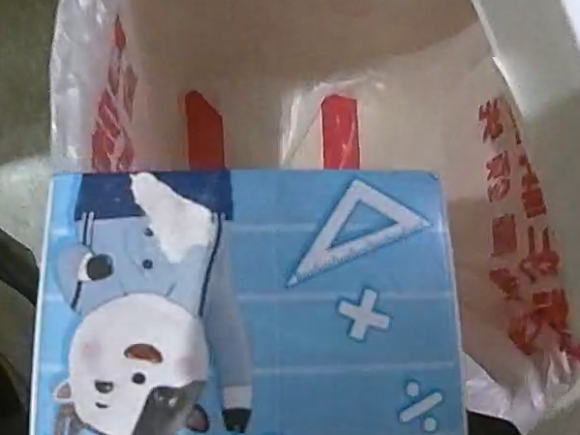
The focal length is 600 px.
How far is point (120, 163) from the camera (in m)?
0.264
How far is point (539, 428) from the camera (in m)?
0.481
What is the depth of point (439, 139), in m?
0.375
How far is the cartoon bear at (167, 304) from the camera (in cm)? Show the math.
True span ≈ 2.3 cm
Edges: (73, 308), (237, 302)
Span in pixels = sqrt((237 - 73)^2 + (308 - 302)^2) = 164 px
Distance = focal length * true span / span in pixels = 600 * 2.3 / 164 = 8.4 cm
